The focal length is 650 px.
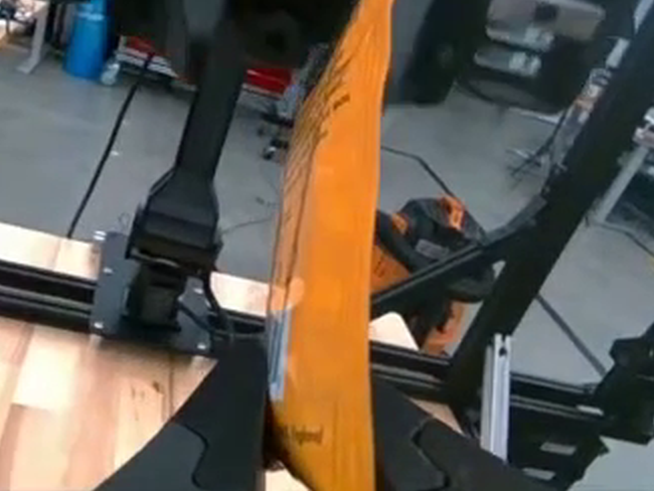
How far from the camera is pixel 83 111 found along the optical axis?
3670 mm

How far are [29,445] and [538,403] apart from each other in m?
0.598

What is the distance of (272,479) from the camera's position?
565 mm

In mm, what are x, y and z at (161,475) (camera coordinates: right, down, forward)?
(-16, 22, 61)

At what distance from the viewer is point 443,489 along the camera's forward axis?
62 millimetres

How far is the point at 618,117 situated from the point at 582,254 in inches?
165.62

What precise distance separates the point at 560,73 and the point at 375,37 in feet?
0.428

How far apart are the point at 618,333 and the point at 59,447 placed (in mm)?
3537

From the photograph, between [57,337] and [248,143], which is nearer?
[57,337]

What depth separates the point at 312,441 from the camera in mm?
77

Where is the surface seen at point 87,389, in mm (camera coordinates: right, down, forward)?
(-220, 132, 569)

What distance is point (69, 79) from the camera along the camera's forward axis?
13.459ft

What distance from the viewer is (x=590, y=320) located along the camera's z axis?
359.8cm

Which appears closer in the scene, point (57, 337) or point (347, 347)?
point (347, 347)

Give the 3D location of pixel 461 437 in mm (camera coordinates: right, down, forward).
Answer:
(14, 21, 74)

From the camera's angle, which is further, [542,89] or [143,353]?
[143,353]

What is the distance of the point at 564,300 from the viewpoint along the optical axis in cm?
372.3

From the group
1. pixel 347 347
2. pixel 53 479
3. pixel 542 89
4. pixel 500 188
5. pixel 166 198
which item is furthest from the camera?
pixel 500 188

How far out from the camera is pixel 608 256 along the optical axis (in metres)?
4.794

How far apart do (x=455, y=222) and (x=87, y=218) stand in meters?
1.442

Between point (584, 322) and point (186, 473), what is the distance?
372.8cm

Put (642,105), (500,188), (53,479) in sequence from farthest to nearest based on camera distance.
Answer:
(500,188) > (642,105) > (53,479)

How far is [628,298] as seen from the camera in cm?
415.7
